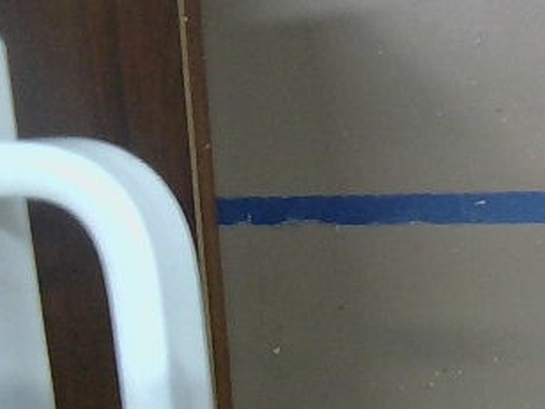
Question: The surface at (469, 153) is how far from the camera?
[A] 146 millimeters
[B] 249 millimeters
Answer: B

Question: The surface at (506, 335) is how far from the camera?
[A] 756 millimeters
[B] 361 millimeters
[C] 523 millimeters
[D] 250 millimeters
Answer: D

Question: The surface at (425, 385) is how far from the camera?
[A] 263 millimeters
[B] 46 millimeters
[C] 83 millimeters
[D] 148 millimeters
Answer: A

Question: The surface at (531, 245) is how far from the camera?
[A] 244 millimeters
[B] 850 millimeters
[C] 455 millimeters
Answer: A

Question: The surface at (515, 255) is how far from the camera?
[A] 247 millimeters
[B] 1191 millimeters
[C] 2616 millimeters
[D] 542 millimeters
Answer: A

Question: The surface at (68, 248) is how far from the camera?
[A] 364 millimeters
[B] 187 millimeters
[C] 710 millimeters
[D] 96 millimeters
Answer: B

